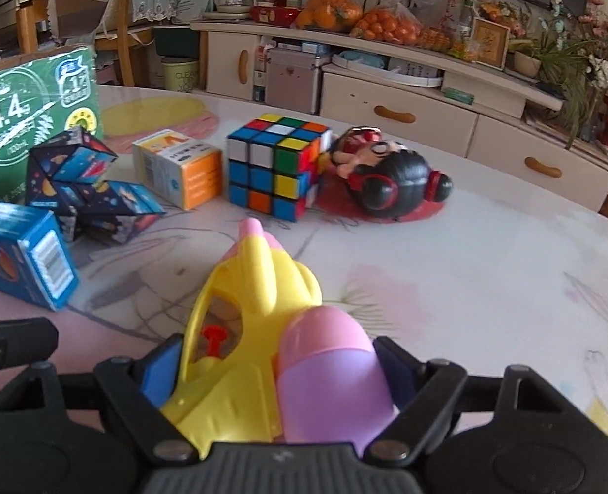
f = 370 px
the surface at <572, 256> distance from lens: 23.3cm
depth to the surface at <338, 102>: 117.5cm
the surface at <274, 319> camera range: 11.5cm
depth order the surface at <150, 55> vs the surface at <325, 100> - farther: the surface at <150, 55>
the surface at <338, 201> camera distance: 25.1cm
